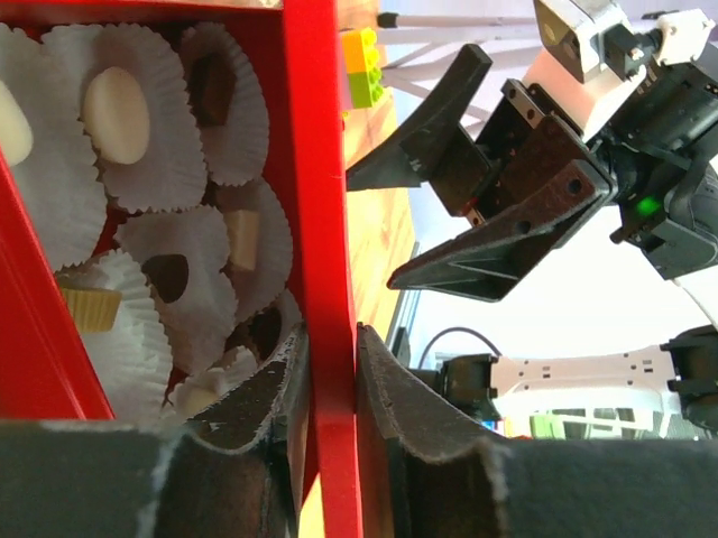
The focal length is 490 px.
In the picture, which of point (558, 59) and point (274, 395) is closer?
point (274, 395)

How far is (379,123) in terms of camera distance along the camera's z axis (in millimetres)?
642

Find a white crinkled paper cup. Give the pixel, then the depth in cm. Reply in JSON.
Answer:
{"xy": [178, 168], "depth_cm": 23.6}

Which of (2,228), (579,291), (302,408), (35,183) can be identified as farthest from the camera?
(579,291)

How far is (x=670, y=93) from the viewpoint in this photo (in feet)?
0.946

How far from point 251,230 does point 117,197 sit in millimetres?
111

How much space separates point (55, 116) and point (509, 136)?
0.830 ft

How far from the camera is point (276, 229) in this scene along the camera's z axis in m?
0.319

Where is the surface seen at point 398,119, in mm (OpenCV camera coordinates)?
(58, -223, 728)

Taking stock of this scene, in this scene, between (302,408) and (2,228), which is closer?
(302,408)

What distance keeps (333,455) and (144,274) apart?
0.427ft

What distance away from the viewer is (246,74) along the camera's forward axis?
0.276 metres

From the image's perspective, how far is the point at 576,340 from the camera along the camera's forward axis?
94.1cm

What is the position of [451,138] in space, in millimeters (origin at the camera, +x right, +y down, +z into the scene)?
(62, -89, 333)

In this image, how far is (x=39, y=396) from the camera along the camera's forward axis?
0.158m

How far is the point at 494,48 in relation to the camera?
562 mm

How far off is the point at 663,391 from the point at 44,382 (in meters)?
0.557

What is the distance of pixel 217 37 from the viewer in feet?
0.853
